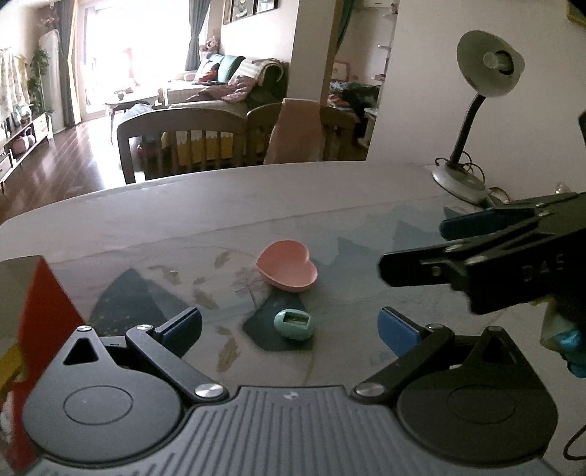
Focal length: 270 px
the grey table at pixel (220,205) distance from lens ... 42.2cm.
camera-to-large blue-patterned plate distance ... Not in frame.
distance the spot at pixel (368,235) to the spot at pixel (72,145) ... 376.2cm.
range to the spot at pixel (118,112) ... 253.1cm.
